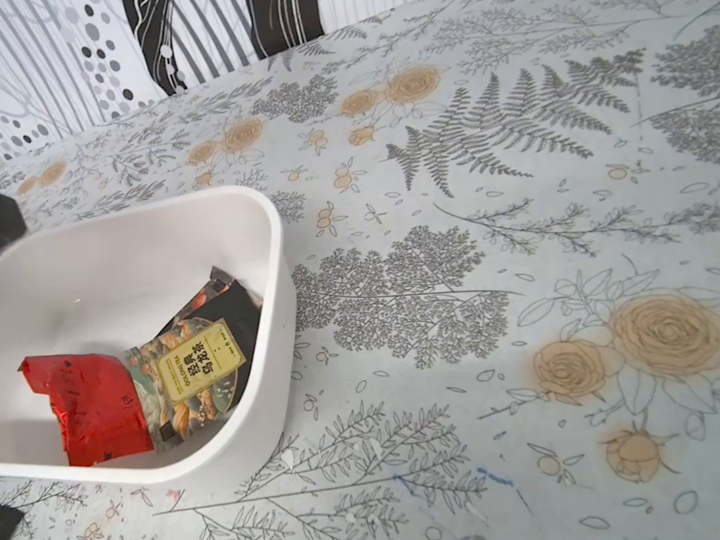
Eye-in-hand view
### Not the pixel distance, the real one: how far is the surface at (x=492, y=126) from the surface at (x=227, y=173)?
Approx. 0.201 meters.

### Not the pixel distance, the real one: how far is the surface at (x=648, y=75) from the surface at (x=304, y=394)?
Approx. 0.271 meters.

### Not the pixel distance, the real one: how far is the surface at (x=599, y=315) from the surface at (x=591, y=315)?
Approx. 0.003 meters.

